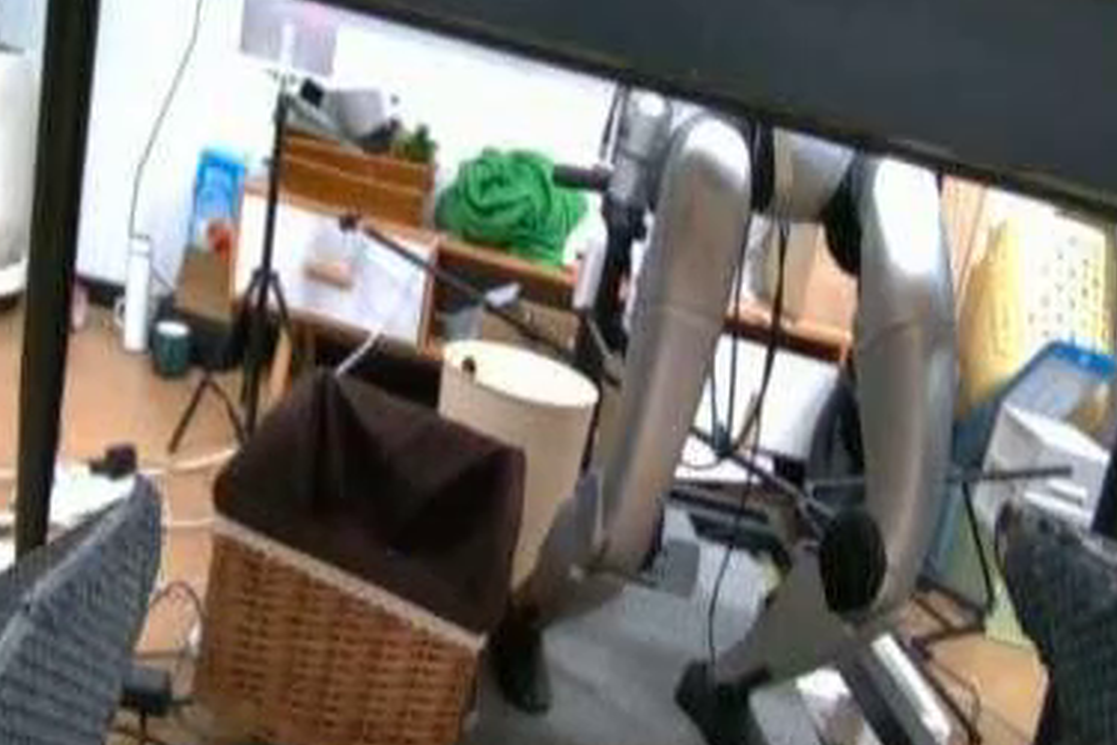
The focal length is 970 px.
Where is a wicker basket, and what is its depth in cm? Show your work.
Pixel: (341, 674)
Endpoints: (207, 611), (459, 731)
Apparent span = √((459 - 207)² + (731 - 611)²) = 279 px
True span ≈ 28.9 cm
Depth = focal length × true span / apparent span = 970 × 28.9 / 279 = 100.5 cm
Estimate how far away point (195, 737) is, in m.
1.271
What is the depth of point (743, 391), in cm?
238.2
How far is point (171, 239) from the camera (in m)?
2.637
